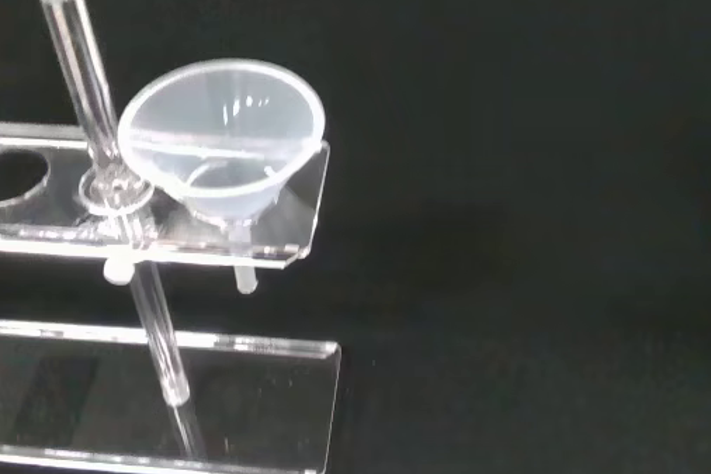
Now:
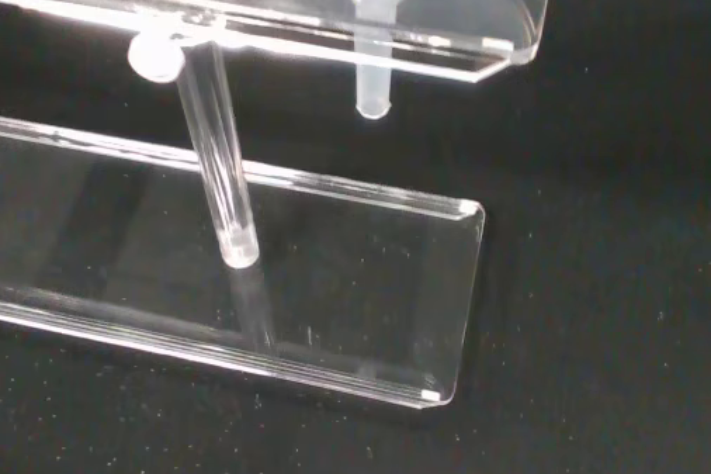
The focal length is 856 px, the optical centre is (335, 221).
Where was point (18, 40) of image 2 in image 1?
[7, 265]
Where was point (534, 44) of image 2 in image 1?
[307, 245]
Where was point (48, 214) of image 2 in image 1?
[38, 384]
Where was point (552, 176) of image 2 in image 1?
[387, 322]
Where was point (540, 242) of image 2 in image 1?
[380, 366]
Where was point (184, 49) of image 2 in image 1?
[134, 264]
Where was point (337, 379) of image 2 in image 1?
[247, 472]
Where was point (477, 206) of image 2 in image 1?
[335, 346]
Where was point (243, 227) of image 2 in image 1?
[177, 375]
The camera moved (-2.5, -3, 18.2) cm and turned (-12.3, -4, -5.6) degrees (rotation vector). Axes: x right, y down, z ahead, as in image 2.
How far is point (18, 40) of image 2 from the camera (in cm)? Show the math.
In image 1: (7, 265)
Lens distortion: small
With the camera's turn undone = (7, 265) rotated by (12.3, 4, 5.6) degrees = (76, 52)
Parallax in x = 76 - 18 = 58 px
Pixels from centre = 76 - 335 = -259 px
Depth = (focal length · move right - pixels from centre · move ahead) / parallax = (856 · (-2.5) - (-259) · 18.2) / 58 = (-2140 - (-4713.8)) / 58 = 2573.8 / 58 = 44.4 cm
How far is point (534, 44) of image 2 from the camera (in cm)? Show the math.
In image 1: (307, 245)
Lens distortion: small
With the camera's turn undone = (307, 245) rotated by (12.3, 4, 5.6) degrees = (374, 60)
Parallax in x = 374 - 534 = -160 px
Pixels from centre = 374 - 335 = 39 px
Depth = (focal length · move right - pixels from centre · move ahead) / parallax = (856 · (-2.5) - 39 · 18.2) / (-160) = (-2140 - 709.8) / (-160) = -2849.8 / (-160) = 17.8 cm
